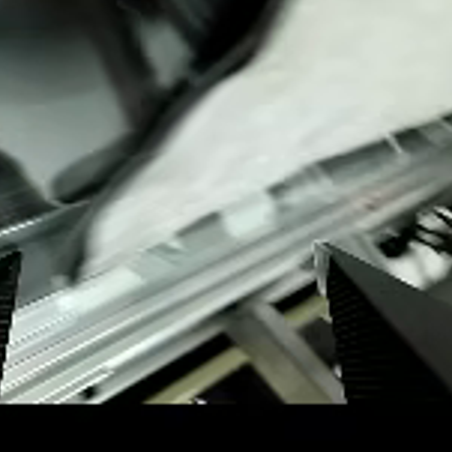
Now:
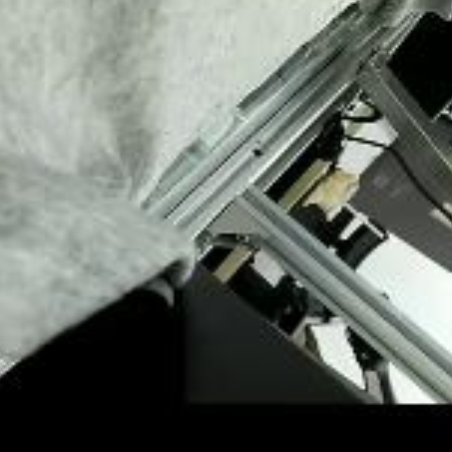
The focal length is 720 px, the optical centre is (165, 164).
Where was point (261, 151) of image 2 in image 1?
[378, 212]
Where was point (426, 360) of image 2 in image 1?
out of view
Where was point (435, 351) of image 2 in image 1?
out of view
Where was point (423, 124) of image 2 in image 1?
out of view
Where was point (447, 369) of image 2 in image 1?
out of view
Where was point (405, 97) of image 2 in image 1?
out of view
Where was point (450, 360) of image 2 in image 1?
out of view
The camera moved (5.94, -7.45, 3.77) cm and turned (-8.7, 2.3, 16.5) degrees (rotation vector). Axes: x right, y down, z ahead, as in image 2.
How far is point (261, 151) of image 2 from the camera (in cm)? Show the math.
In image 1: (378, 212)
Lens distortion: small
With the camera's turn undone = (378, 212) rotated by (8.7, -2.3, -16.5) degrees = (338, 46)
Parallax in y = 46 − 151 = -105 px
Pixels from centre = 46 − 164 = -118 px
Depth = (focal length × move down − pixels from centre × move ahead) ÷ parallax = (720 × (-7.45) − (-118) × 3.77) ÷ (-105) = (-5364 − (-444.86)) ÷ (-105) = -4919.14 ÷ (-105) = 46.8 cm
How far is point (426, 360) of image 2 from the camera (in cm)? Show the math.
In image 1: out of view, so can't triangulate
Estimated depth ≈ 41.3 cm
